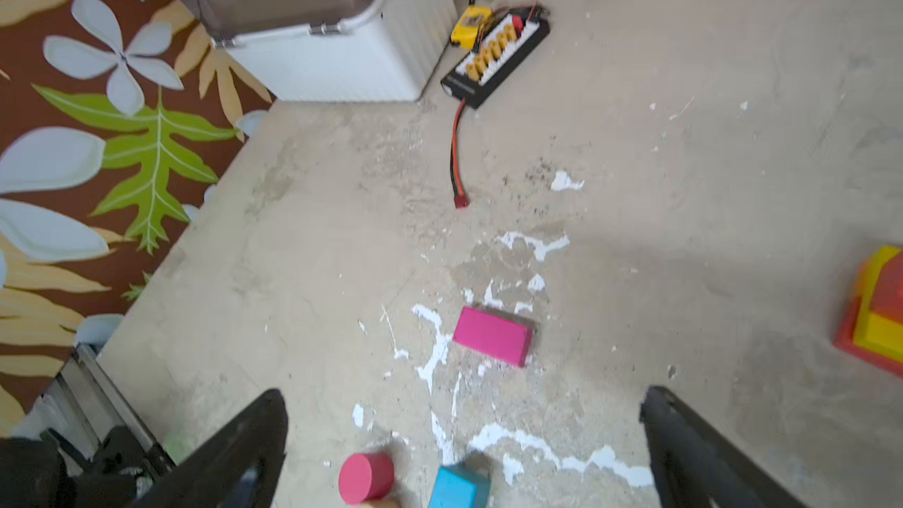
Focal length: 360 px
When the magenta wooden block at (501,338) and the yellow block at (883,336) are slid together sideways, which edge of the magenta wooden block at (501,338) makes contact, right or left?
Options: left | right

right

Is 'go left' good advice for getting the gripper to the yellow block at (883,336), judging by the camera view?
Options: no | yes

no

